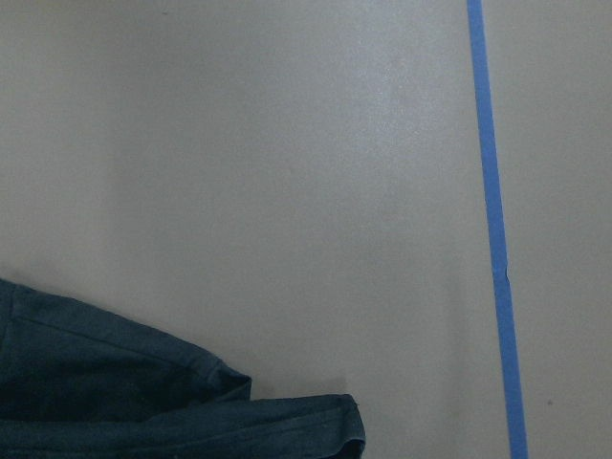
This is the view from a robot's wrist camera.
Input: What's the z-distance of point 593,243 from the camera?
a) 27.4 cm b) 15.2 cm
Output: a
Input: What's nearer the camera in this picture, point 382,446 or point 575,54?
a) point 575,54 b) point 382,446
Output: b
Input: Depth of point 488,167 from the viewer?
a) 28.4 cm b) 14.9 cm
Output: a
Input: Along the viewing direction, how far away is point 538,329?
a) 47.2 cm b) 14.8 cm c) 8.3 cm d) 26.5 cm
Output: d
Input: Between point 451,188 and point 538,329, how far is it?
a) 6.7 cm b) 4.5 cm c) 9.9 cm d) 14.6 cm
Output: c
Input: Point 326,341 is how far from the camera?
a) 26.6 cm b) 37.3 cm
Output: a
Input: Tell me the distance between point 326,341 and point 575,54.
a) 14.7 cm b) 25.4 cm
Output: b
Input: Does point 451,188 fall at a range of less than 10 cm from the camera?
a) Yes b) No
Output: b
